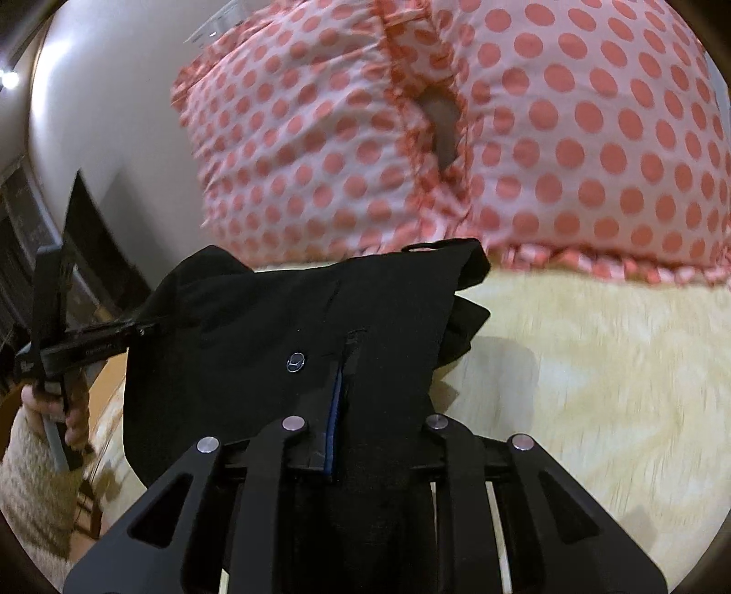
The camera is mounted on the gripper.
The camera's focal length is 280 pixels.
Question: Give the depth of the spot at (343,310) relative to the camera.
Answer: It's about 132 mm away.

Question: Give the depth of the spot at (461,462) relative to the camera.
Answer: It's about 61 mm away.

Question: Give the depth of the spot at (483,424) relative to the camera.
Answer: It's about 164 mm away.

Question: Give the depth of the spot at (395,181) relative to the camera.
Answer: It's about 313 mm away.

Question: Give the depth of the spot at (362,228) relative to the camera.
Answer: It's about 343 mm away.

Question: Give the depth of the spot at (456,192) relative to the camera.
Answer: It's about 337 mm away.

